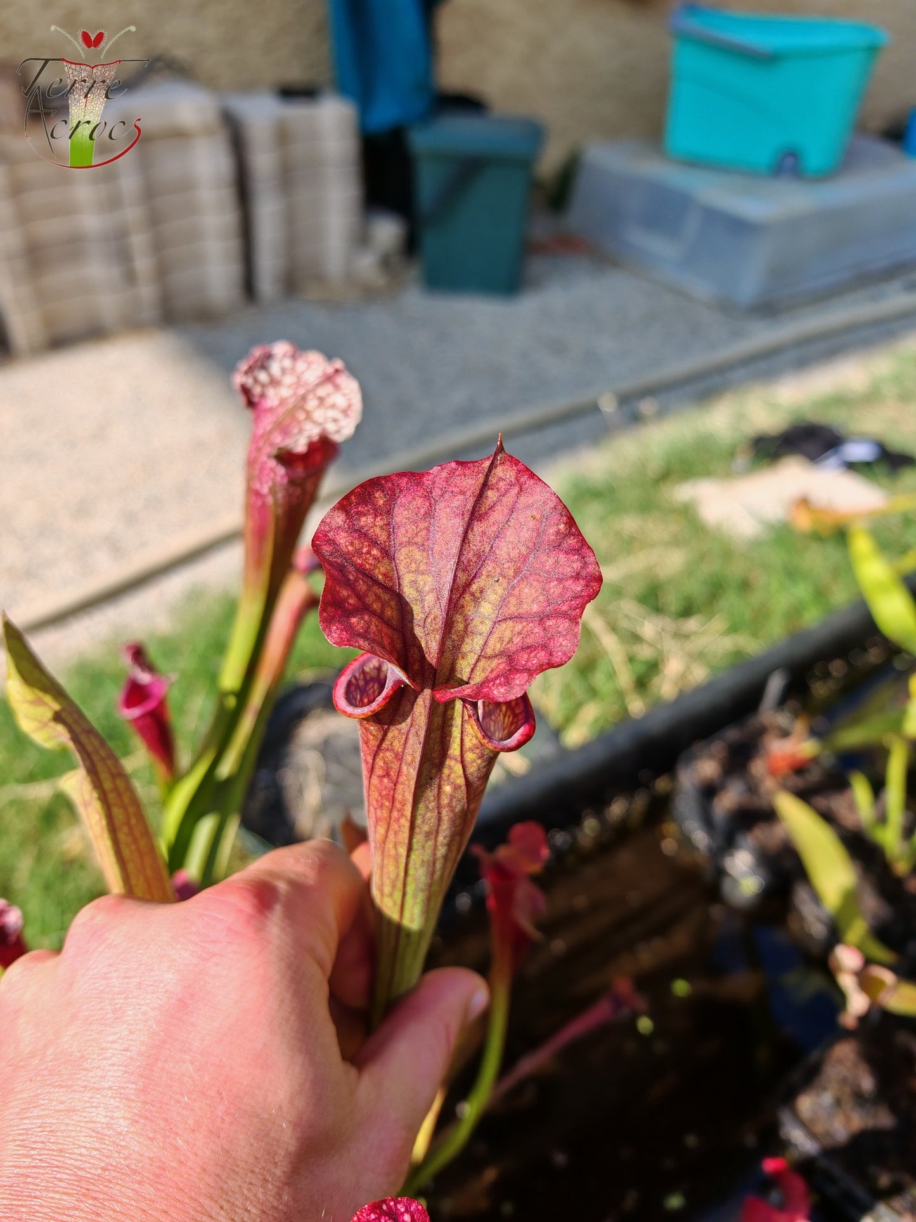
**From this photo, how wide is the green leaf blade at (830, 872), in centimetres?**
about 1.8 cm

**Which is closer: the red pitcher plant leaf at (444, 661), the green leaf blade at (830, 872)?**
the red pitcher plant leaf

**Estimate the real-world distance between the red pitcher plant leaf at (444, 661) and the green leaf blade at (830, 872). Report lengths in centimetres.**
about 27.0 cm

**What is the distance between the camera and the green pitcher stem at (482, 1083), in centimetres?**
about 35.1 cm

